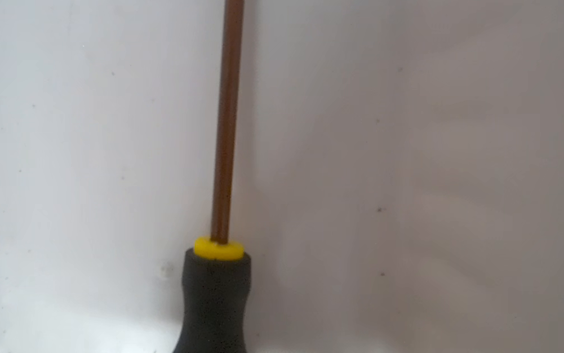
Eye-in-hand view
(1) What is the Euclidean distance between the surface at (52, 56) and the surface at (315, 114)?
[a] 4.9 centimetres [b] 7.7 centimetres
Solution: [b] 7.7 centimetres
(2) At what distance from the camera does the surface at (31, 231) appear?
[a] 5.7 centimetres [b] 20.1 centimetres [c] 10.7 centimetres [d] 38.0 centimetres
Solution: [c] 10.7 centimetres
(3) Does the surface at (117, 123) lie beyond 16 centimetres of the camera?
[a] Yes [b] No
Solution: [b] No
